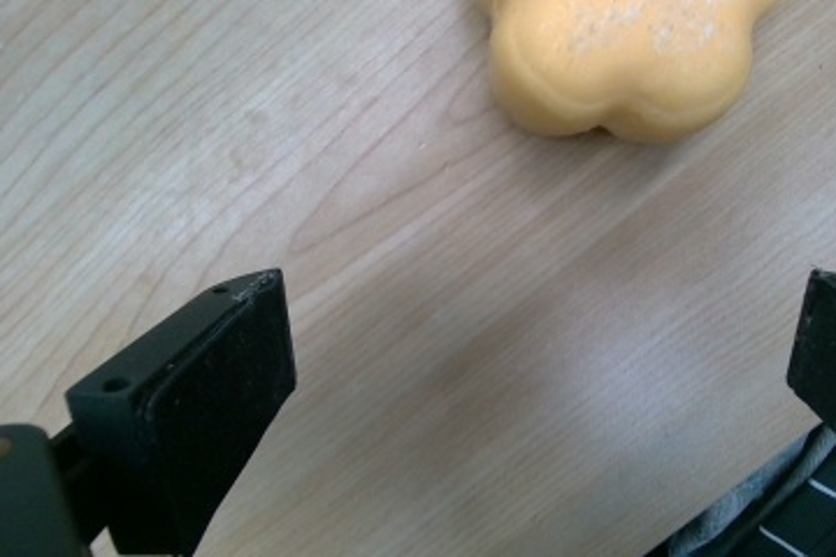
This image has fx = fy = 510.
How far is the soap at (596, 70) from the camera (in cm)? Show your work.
True size ≈ 4.9 cm
Endpoints: (491, 70), (748, 70)
Size in pixels = 748 - 491 = 257 px
Distance from the camera = focal length * true size / size in pixels = 510 * 4.9 / 257 = 9.7 cm
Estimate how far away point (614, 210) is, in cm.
12.9
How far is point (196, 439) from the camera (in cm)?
6.5
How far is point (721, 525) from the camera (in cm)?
14.5
